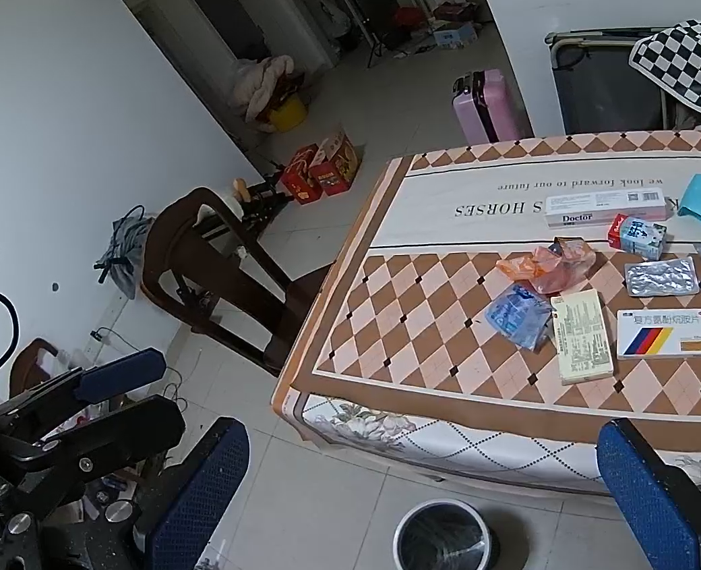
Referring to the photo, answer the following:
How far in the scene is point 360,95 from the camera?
137.74 inches

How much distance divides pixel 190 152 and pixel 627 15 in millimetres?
2528

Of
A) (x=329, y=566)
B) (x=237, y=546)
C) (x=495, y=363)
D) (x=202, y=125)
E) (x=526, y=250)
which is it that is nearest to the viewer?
(x=495, y=363)

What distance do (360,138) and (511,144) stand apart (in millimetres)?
2232

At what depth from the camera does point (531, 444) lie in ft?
1.50

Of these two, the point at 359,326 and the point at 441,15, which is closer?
the point at 359,326

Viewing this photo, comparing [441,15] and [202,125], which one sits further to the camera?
[441,15]

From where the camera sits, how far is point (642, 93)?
0.99m

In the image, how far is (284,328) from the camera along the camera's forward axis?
4.574ft

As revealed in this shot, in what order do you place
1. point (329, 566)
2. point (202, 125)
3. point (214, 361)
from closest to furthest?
point (329, 566) < point (214, 361) < point (202, 125)

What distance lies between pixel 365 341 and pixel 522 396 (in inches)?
11.60

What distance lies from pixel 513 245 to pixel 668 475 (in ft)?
2.07

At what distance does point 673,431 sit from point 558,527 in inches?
30.44

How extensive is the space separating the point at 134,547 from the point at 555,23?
157.7 centimetres

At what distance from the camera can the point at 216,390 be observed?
2079 mm

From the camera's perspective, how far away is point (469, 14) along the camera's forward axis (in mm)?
3134

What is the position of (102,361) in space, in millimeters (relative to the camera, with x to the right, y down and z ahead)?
(-1466, 416, 2079)

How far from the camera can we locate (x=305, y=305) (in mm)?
1405

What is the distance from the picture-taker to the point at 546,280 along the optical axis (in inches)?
21.73

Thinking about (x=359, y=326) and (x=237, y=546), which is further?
(x=237, y=546)

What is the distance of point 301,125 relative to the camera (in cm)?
372.5

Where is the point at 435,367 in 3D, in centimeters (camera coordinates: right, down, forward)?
(12.7, 12.5, 60.7)

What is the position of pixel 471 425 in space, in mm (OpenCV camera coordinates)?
(159, 189, 520)
